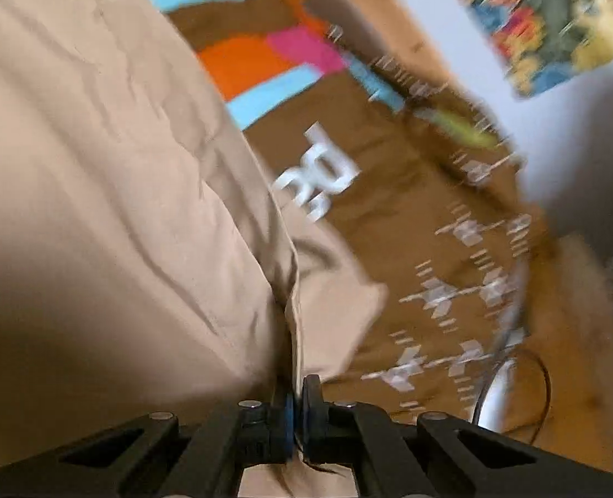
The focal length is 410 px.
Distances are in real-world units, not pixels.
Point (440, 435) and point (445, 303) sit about 32 centimeters from each other.
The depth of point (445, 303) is 37 centimeters.
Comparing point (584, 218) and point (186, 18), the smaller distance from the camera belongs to point (186, 18).
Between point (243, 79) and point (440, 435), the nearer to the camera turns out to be point (440, 435).
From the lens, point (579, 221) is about 63 centimeters away.
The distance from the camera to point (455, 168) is 47 centimeters.
